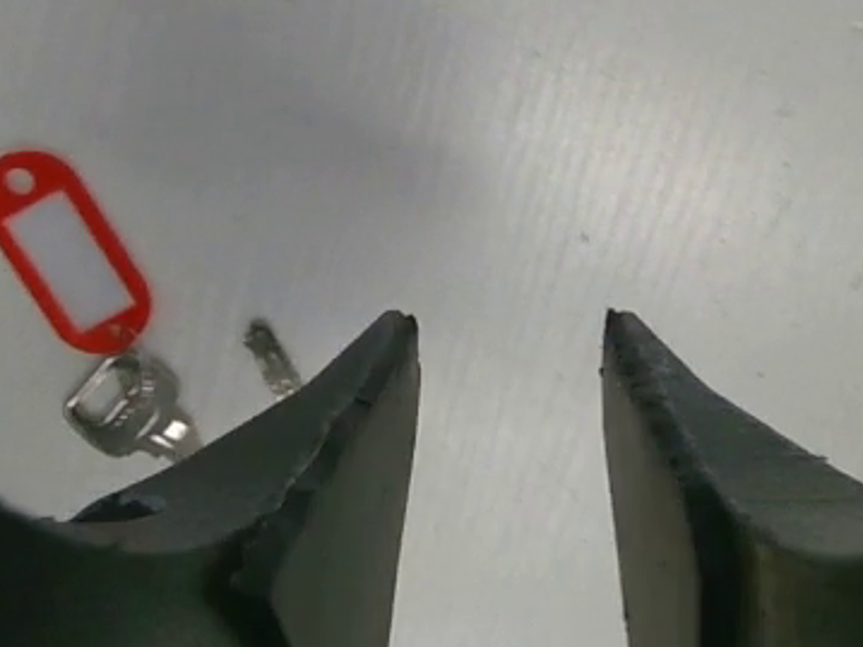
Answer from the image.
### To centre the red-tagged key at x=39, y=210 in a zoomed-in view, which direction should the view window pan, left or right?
left

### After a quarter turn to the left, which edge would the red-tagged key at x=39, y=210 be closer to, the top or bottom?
bottom

